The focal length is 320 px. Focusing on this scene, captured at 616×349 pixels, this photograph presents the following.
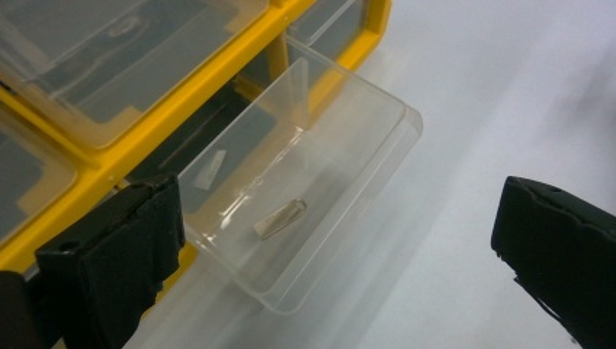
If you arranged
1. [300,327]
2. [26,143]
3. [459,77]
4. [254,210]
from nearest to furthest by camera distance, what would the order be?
[26,143] < [300,327] < [254,210] < [459,77]

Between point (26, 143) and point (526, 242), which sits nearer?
point (526, 242)

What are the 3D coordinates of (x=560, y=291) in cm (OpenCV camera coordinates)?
(5.6, 2.6, 7.0)

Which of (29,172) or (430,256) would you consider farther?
(430,256)

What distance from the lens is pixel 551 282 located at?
0.072 meters

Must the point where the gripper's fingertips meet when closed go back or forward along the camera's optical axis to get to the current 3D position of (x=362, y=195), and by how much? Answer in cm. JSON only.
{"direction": "forward", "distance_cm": 2.7}

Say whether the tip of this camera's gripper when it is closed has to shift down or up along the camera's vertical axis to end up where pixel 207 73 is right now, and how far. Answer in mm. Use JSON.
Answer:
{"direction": "up", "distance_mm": 56}

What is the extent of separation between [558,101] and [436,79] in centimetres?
10.9

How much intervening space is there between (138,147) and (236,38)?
0.071 metres

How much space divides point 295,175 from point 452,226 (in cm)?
12.7

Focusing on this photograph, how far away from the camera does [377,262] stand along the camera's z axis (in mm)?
227

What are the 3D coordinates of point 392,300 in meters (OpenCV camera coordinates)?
(0.058, 0.086, 0.216)

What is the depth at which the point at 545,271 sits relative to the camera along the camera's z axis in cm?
7.3

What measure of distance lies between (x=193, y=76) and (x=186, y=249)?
11.6cm

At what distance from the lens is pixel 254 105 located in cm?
16.8

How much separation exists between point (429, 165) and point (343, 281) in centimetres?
11.8

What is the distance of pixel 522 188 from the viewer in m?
0.077

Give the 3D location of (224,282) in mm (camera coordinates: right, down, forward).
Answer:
(-59, 76, 223)

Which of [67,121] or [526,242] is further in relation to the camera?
[67,121]

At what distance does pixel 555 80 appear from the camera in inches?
11.55

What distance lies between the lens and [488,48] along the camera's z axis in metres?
0.312

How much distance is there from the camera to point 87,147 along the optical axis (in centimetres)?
12.5

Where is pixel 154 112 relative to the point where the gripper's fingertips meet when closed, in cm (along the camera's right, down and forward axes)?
(-7.8, -3.5, 2.7)

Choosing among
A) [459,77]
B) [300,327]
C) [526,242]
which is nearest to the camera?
[526,242]

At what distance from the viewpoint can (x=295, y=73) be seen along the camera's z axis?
184 mm

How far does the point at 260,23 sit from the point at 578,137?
0.919ft

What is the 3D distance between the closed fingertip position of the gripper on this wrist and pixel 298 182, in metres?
0.142
